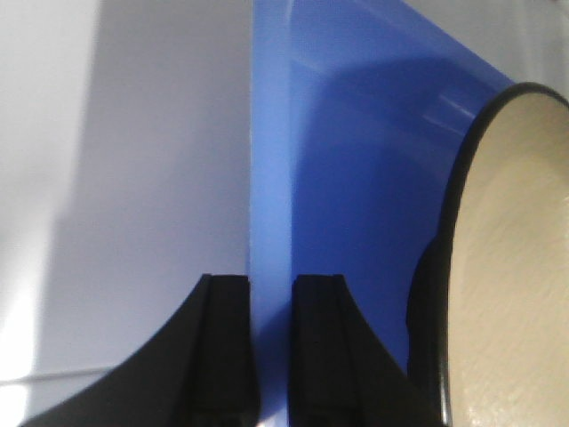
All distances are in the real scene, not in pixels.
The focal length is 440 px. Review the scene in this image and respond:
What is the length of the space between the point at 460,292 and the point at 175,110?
0.507ft

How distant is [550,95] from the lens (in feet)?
0.603

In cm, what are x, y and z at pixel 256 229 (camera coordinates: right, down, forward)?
(-0.4, 0.9, 11.2)

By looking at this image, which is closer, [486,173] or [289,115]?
[289,115]

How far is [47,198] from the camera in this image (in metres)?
0.182

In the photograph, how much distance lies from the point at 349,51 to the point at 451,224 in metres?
0.107

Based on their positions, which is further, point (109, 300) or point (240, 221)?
point (240, 221)

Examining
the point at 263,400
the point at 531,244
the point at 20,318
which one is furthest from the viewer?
the point at 531,244

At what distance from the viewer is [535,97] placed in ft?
0.583

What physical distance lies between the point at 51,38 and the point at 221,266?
5.10 inches

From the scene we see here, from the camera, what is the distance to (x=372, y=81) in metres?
0.219

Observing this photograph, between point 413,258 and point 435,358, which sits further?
point 413,258

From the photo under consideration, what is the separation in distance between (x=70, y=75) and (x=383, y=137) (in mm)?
150

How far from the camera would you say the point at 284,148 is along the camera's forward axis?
0.403 feet

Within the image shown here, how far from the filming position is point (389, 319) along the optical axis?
0.207 m

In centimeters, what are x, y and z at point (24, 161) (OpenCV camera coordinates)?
(-10.0, -1.3, 17.8)

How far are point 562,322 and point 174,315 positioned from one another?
218 mm

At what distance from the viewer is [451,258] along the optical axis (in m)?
0.123

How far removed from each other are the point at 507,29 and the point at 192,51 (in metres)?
0.326

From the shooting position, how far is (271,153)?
121 millimetres

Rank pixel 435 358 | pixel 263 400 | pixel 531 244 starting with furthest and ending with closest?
pixel 531 244 → pixel 435 358 → pixel 263 400

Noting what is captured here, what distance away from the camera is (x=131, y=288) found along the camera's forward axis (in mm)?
201

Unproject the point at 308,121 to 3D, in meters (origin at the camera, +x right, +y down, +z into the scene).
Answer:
(0.016, -0.033, 0.200)
